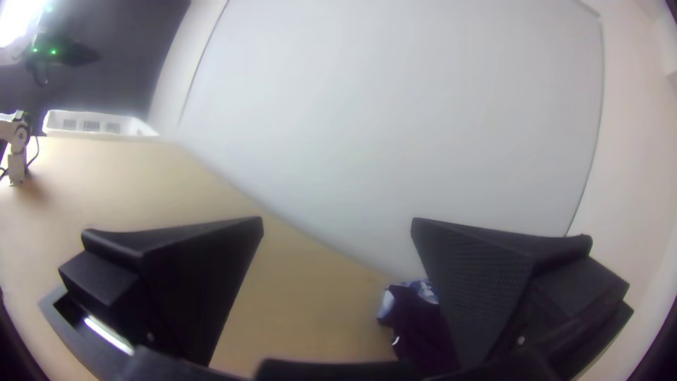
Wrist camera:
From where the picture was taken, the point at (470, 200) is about 64.3 cm away.
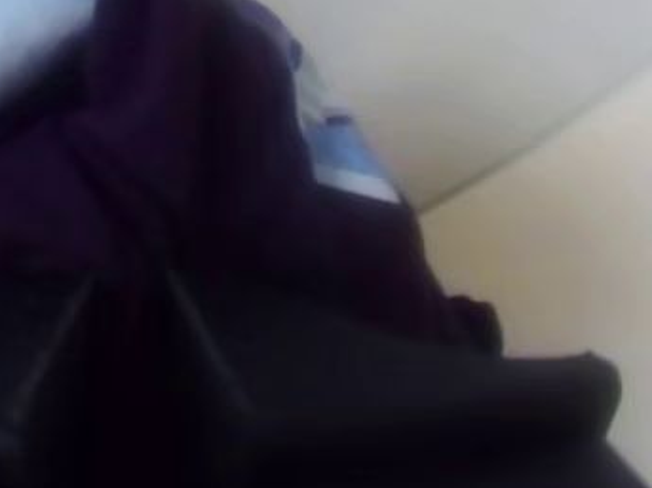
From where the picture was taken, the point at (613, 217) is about 57.0 cm away.
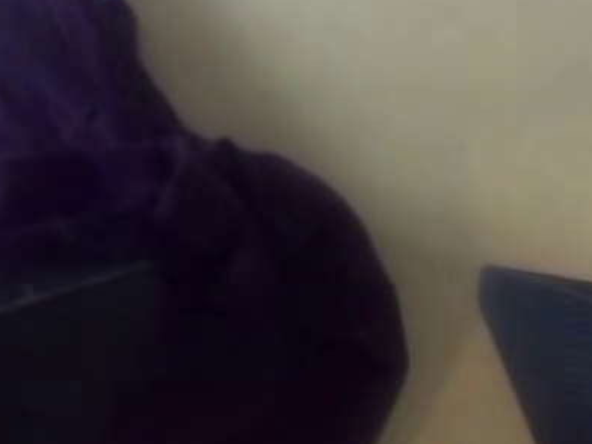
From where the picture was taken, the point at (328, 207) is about 15.9 cm away.
